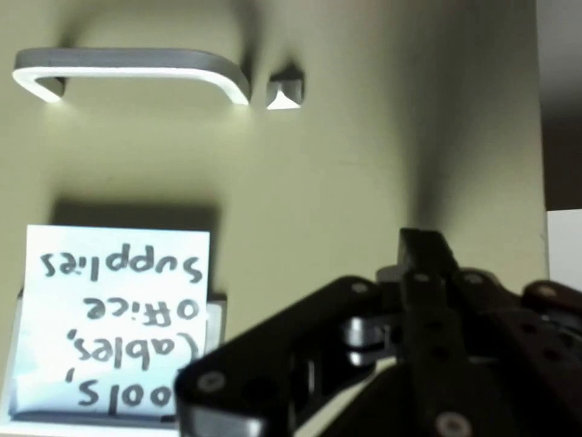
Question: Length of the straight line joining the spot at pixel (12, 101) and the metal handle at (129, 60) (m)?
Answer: Estimated: 0.090 metres.

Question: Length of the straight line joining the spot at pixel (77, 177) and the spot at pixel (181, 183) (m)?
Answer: Estimated: 0.055 metres.

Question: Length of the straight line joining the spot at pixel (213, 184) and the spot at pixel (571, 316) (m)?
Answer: Estimated: 0.172 metres.

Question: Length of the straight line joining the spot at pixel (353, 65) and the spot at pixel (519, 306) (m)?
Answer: Estimated: 0.160 metres.

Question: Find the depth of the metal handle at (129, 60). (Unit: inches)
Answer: It's roughly 8.1 inches from the lens.

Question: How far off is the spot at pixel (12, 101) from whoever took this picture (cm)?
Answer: The camera is 25.3 centimetres from the spot at pixel (12, 101).

